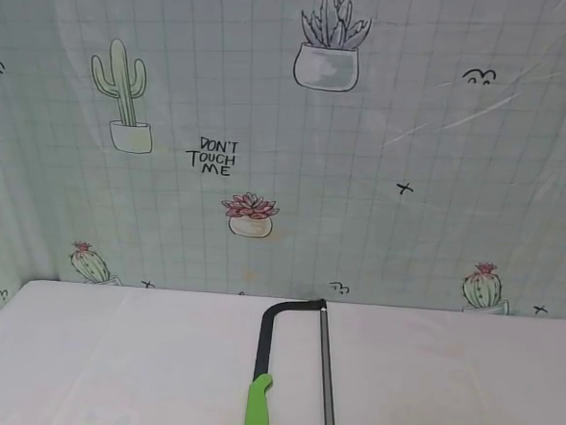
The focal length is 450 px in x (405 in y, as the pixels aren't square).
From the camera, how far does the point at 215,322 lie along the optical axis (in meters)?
0.687

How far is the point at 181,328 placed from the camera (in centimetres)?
66.7

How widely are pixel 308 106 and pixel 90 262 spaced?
0.455m

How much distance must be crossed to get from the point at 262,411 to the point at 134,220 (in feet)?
1.178

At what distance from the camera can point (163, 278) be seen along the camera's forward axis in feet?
2.448

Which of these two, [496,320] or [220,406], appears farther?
[496,320]

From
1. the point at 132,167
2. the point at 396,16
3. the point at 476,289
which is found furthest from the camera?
the point at 476,289

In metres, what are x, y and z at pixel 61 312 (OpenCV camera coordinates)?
(-0.353, 0.176, 0.689)

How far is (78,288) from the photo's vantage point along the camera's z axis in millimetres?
748

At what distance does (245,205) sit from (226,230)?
2.19 inches

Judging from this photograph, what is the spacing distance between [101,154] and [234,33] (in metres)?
0.263

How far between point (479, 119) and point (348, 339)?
37.1 cm

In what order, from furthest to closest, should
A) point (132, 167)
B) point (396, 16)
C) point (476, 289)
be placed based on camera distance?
point (476, 289), point (132, 167), point (396, 16)

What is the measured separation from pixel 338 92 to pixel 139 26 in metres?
0.257

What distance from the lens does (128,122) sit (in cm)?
60.9

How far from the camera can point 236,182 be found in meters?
0.649

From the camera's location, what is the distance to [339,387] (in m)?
0.573

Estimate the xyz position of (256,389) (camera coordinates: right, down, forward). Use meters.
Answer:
(-0.034, 0.249, 0.563)

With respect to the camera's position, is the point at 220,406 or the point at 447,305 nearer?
the point at 220,406

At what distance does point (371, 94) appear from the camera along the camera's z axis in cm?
57.2

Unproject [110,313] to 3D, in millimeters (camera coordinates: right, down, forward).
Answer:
(-274, 178, 692)

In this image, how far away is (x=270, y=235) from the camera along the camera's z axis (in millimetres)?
690
